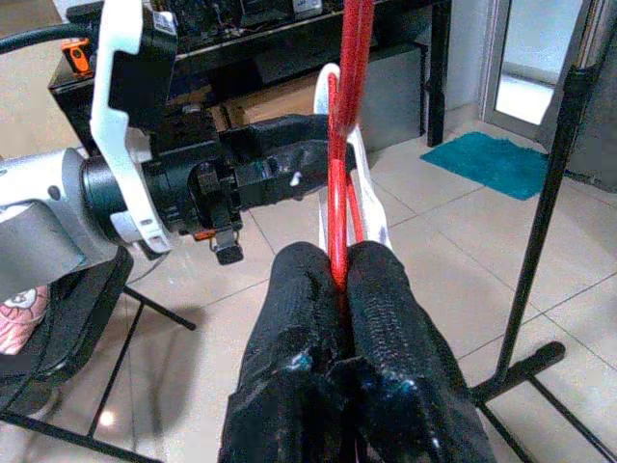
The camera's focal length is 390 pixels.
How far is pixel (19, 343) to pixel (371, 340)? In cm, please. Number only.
99.4
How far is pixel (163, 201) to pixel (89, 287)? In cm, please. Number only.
84.4
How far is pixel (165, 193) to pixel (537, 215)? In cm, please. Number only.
64.9
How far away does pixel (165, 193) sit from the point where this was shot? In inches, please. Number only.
7.0
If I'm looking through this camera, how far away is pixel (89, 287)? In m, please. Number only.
0.883
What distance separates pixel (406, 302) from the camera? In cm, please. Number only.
6.9
